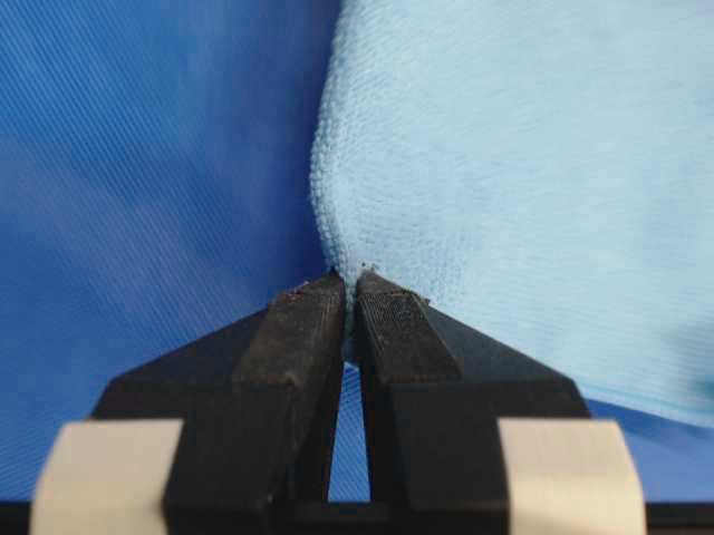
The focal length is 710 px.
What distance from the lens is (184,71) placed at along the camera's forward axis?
0.624 ft

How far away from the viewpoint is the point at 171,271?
0.632 feet

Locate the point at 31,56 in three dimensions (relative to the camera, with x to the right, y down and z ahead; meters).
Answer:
(-0.082, -0.055, 0.186)

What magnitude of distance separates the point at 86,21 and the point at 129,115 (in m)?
0.027

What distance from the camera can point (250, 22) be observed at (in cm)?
19.1

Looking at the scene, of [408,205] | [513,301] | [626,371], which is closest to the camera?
[626,371]

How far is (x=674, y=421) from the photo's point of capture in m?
0.088

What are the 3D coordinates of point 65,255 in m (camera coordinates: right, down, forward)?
(-0.075, -0.002, 0.190)

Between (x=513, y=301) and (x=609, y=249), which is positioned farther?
(x=609, y=249)

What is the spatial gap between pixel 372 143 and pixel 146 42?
0.066 m

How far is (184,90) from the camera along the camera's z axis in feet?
0.625

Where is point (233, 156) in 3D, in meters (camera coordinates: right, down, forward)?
(-0.030, -0.029, 0.192)

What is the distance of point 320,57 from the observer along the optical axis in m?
0.192

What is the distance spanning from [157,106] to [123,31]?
2.2 centimetres

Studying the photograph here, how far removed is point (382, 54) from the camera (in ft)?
0.610

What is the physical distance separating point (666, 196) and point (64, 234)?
169 mm

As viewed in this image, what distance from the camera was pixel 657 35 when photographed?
0.661ft

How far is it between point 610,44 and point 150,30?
12.8cm

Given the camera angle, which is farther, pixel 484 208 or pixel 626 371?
pixel 484 208

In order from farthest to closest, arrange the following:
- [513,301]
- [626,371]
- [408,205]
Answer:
[408,205] > [513,301] > [626,371]

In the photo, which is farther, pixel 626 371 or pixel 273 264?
pixel 273 264

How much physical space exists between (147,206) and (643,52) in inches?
5.73

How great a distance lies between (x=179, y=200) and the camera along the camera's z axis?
19.2 cm
